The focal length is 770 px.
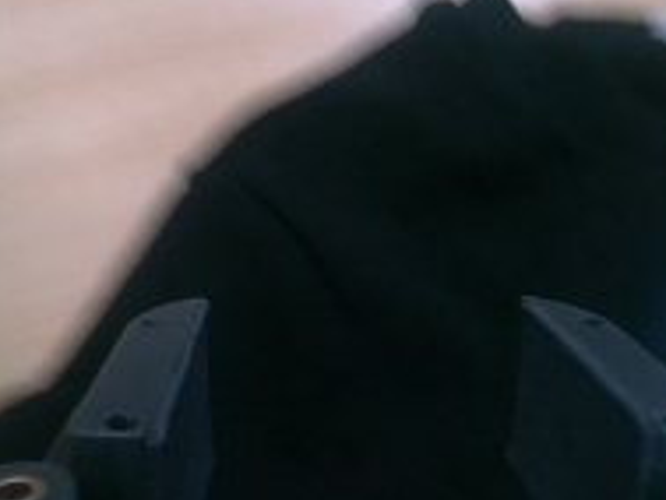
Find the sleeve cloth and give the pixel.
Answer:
(364, 424)

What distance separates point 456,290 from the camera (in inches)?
7.48

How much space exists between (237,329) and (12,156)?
8.7 cm

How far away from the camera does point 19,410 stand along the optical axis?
0.17 metres

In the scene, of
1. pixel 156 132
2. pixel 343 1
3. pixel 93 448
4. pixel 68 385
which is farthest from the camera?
pixel 343 1

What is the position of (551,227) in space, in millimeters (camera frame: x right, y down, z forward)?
(56, -5, 202)

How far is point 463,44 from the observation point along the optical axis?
0.770 ft

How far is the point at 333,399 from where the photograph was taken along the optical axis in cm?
17.3

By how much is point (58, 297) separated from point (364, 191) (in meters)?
0.08

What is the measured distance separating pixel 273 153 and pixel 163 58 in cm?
5.5

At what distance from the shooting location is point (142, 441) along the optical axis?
2.72 inches

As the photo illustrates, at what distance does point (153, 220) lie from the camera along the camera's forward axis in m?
0.20

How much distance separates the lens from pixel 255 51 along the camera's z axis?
23.9 centimetres

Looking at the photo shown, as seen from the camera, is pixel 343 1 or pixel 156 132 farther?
pixel 343 1

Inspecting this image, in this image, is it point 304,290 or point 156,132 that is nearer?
point 304,290

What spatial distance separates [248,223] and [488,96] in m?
0.08

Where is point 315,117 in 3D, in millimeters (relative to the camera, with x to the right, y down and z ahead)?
(-5, -36, 217)

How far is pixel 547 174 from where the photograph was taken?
0.684 ft
